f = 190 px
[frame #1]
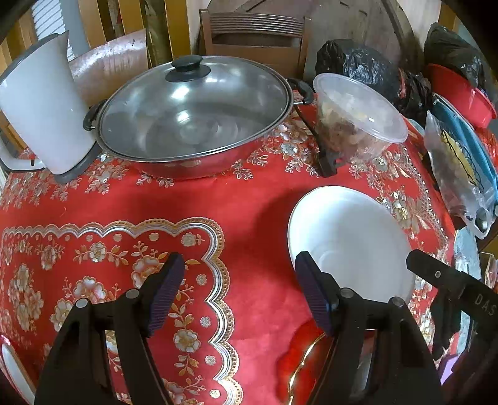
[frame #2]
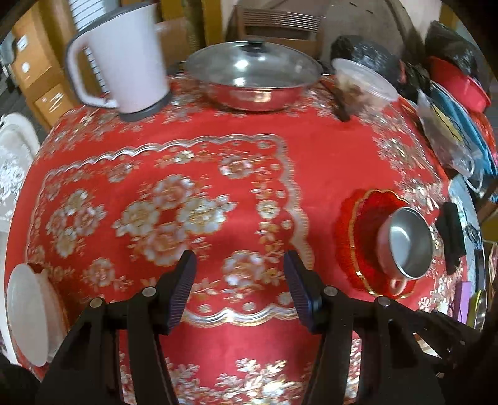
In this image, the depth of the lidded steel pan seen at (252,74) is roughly 37 centimeters.
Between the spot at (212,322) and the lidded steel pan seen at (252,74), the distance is 48 centimeters.
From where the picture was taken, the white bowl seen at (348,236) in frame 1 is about 20 centimeters away.
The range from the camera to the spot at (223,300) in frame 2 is 20 centimeters.
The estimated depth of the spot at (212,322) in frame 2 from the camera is 19 centimeters.
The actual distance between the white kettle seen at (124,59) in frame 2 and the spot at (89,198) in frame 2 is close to 25 centimeters.
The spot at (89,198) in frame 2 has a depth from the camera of 26 centimeters.
